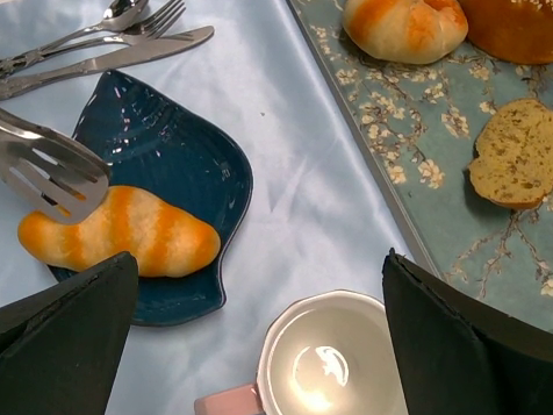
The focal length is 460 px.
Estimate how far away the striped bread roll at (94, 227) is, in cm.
31.1
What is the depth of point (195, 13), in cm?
43.0
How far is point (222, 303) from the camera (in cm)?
31.4
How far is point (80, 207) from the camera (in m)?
0.298
